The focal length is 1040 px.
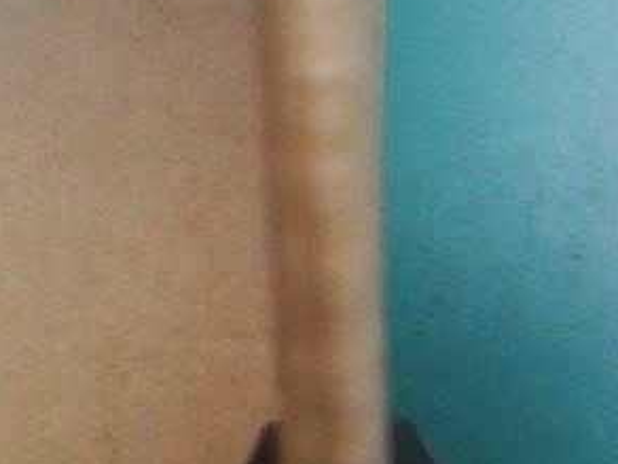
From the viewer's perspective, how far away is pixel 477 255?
373 millimetres

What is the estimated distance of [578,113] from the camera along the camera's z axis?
0.372m

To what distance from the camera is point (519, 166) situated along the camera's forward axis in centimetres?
37.4

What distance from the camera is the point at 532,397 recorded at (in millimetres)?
359

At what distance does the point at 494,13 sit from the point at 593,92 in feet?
0.157

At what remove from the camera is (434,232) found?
380 mm

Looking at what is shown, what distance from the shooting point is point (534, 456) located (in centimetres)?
35.5

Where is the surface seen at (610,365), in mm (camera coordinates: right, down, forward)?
(102, 45, 352)

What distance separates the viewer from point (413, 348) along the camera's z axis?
37.5 cm

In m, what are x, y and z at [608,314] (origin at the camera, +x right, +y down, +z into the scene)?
(0.102, 0.028, 0.356)

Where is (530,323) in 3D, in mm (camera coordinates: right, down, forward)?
(77, 32, 363)

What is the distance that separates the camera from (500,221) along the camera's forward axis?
0.373 m

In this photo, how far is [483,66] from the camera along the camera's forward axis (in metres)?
0.385
